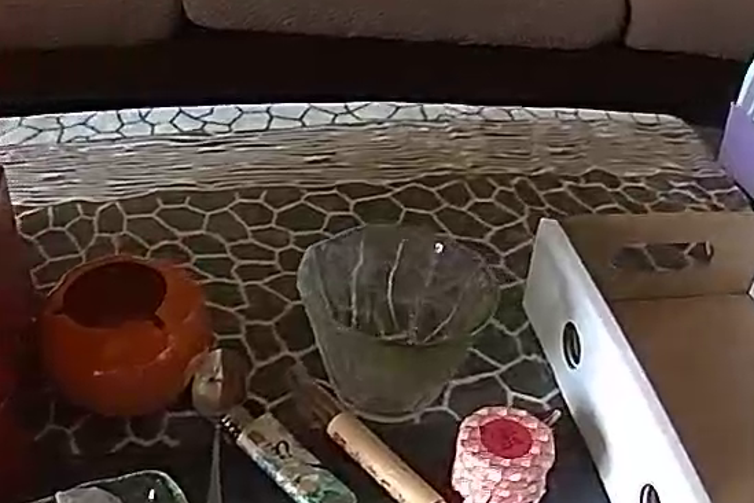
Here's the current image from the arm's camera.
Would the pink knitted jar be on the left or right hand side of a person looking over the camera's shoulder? right
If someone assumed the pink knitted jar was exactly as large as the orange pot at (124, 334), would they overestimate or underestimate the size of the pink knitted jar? overestimate
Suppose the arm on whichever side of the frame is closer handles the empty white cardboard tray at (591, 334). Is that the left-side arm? no
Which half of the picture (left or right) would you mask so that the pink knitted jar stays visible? left
